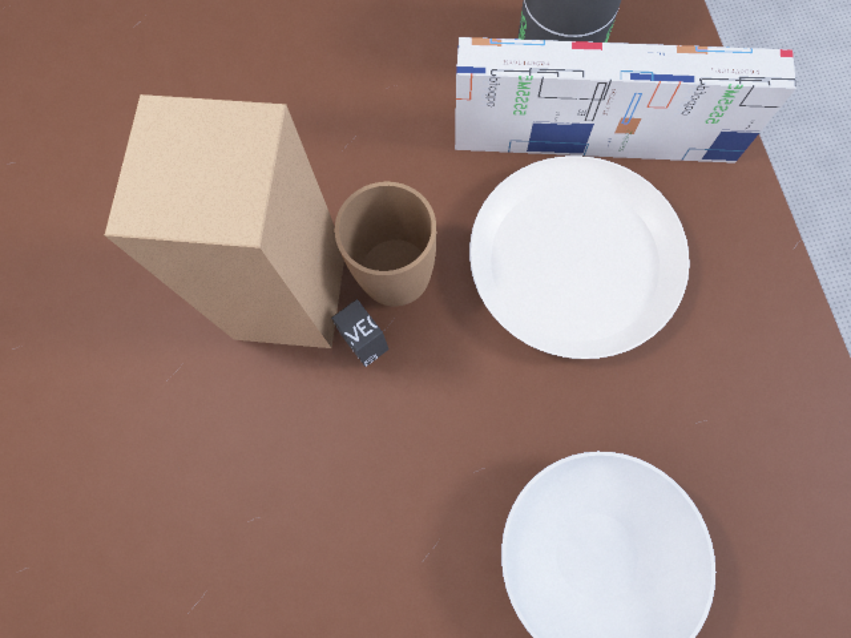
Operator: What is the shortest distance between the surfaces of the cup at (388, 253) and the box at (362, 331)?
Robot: 11 millimeters.
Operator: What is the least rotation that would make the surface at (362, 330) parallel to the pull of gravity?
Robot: 90 degrees.
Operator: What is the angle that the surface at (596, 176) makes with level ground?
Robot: 38 degrees.
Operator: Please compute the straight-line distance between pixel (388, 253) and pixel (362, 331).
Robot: 88 millimeters.
